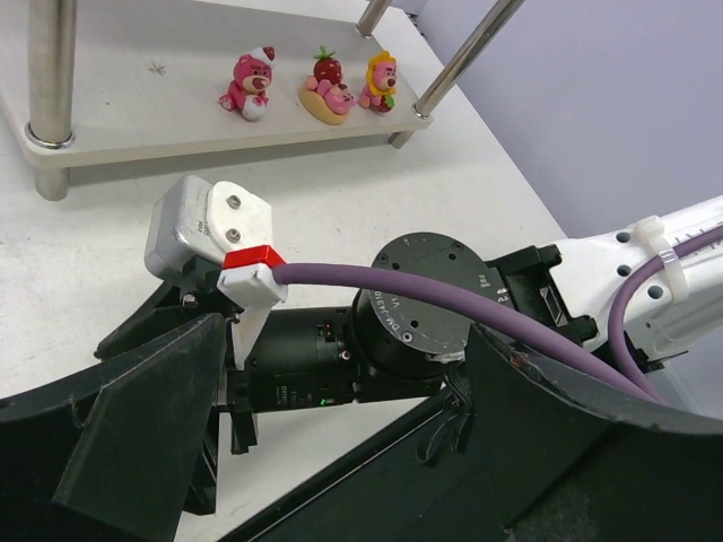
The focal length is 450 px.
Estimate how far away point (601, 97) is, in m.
0.77
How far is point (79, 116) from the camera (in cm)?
34.6
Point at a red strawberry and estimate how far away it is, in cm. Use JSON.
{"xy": [328, 68], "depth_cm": 47.6}
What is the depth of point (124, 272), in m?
0.37
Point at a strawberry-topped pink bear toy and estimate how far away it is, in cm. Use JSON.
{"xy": [244, 96], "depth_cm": 42.3}
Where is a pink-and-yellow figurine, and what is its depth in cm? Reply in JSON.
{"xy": [380, 87], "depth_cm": 53.9}
